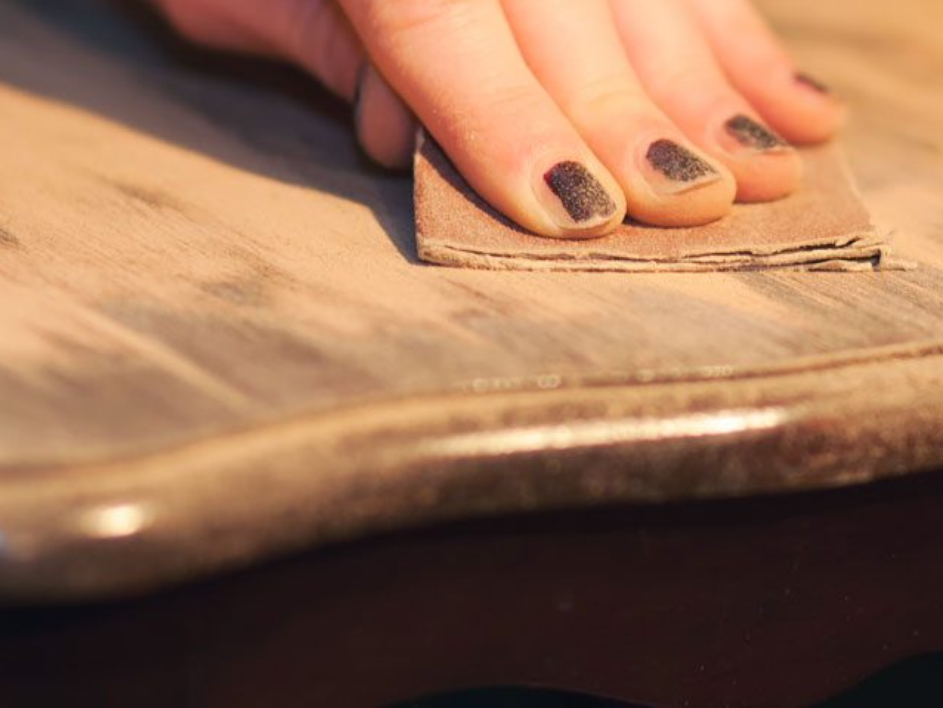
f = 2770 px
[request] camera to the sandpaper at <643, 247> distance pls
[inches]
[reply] Roughly 16.7 in from the viewpoint.
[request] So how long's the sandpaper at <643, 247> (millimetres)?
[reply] Roughly 73 mm.
